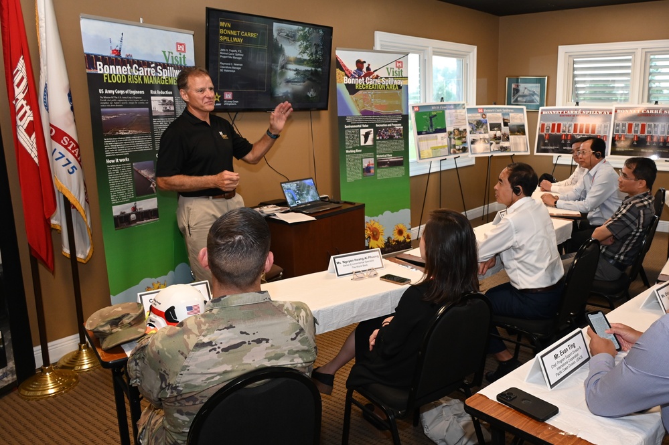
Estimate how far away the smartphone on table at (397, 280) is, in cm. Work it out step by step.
Edges: (380, 276), (409, 283)
True size ≈ 14.5 cm
Size in pixels = sqrt((409 - 380)^2 + (283 - 276)^2) = 30 px
Focal length ≈ 530 px
Depth = focal length * true size / size in pixels = 530 * 14.5 / 30 = 256.2 cm
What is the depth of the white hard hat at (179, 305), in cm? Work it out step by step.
Edges: (146, 325), (206, 301)
True size ≈ 21.4 cm
Size in pixels = sqrt((206 - 146)^2 + (325 - 301)^2) = 65 px
Depth = focal length * true size / size in pixels = 530 * 21.4 / 65 = 174.5 cm
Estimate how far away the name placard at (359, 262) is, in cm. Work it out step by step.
Edges: (328, 267), (382, 257)
True size ≈ 28.1 cm
Size in pixels = sqrt((382 - 328)^2 + (267 - 257)^2) = 55 px
Depth = focal length * true size / size in pixels = 530 * 28.1 / 55 = 270.8 cm
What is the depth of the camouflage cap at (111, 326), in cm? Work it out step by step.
Edges: (86, 329), (143, 308)
True size ≈ 21.9 cm
Size in pixels = sqrt((143 - 86)^2 + (329 - 308)^2) = 61 px
Depth = focal length * true size / size in pixels = 530 * 21.9 / 61 = 190.3 cm
